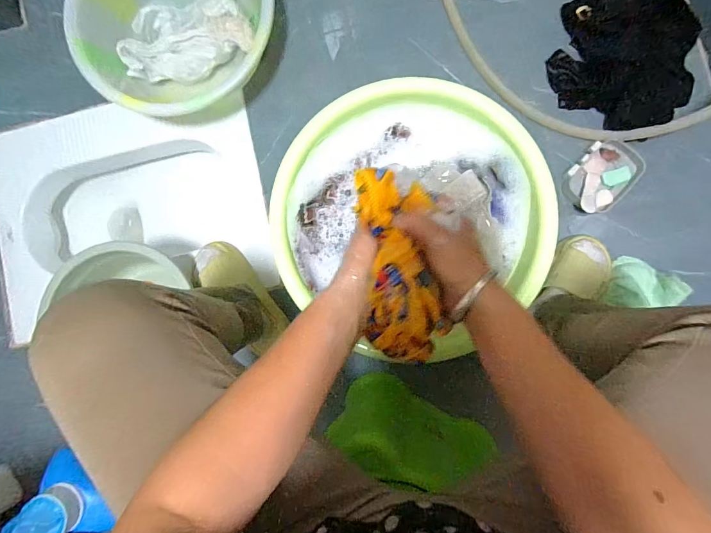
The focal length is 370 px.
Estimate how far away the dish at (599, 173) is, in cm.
64.0
